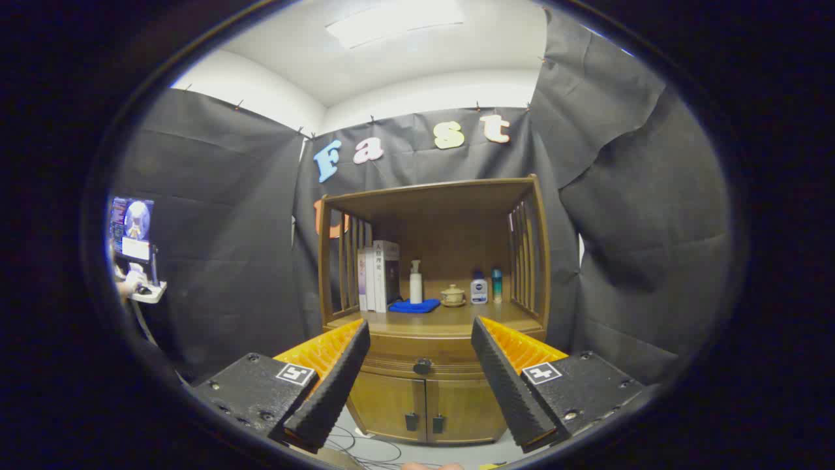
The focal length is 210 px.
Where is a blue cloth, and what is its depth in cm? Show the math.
Location: (404, 307)
Endpoints: (391, 306), (438, 306)
Apparent span = 438 - 391 = 47 px
Actual span ~ 15.4 cm
Depth = focal length * actual span / apparent span = 210 * 15.4 / 47 = 68.8 cm
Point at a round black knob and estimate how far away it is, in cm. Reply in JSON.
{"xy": [421, 367], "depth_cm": 36.4}
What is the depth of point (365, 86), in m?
2.128
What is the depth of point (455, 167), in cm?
122.7
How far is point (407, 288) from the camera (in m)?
0.780
